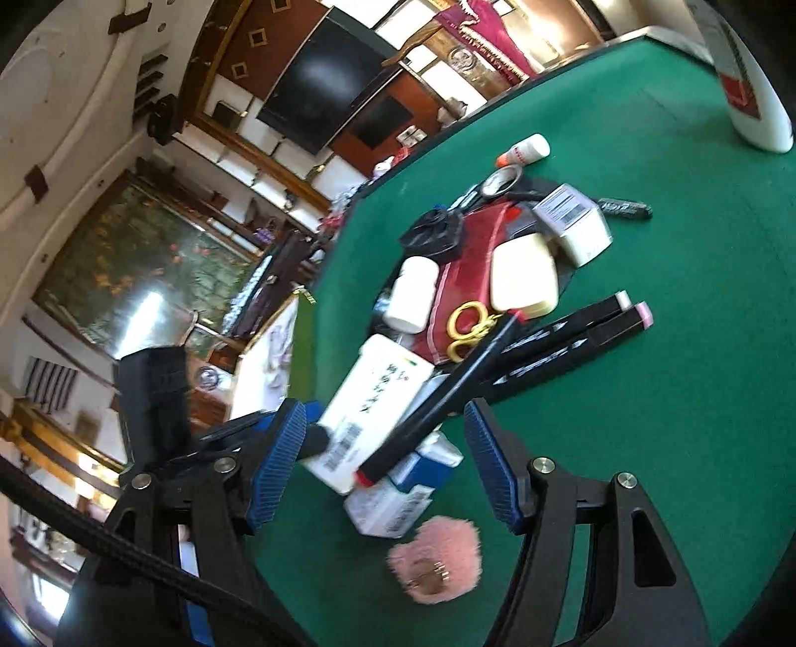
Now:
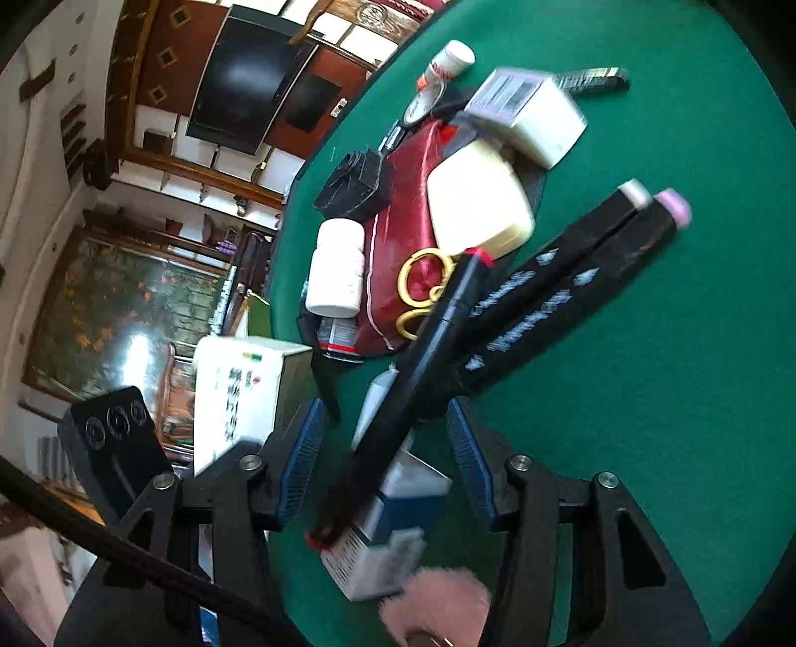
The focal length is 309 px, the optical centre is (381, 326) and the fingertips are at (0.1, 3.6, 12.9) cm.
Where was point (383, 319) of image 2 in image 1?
[438, 341]
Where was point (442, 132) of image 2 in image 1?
[509, 211]
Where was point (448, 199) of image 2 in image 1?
[506, 271]
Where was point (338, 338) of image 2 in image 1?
[401, 344]
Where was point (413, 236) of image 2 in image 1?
[474, 289]
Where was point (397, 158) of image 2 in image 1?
[472, 223]
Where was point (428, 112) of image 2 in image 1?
[502, 192]
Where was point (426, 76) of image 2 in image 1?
[507, 156]
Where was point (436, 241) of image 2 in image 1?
[490, 297]
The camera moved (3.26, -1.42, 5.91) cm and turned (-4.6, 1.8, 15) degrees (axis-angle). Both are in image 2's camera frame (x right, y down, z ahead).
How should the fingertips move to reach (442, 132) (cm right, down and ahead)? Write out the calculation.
Same point in image 1: (509, 211)
Lens distortion: too large to triangulate
Depth by eye ≈ 17.2 cm
Right of the camera ≈ 4.0 cm
Down from the camera ≈ -12.9 cm
From the fingertips = (right, down, depth) - fingertips = (4.0, -12.9, 17.2) - (0.1, 3.6, 12.9) = (3.9, -16.5, 4.3) cm
Between the fingers? no
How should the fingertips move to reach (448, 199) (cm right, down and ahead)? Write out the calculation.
Same point in image 1: (506, 271)
Lens distortion: too large to triangulate
Depth by eye ≈ 12.9 cm
Right of the camera ≈ 3.0 cm
Down from the camera ≈ -5.8 cm
From the fingertips = (right, down, depth) - fingertips = (3.0, -5.8, 12.9) - (0.1, 3.6, 12.9) = (2.9, -9.4, 0.0) cm
Between the fingers? no
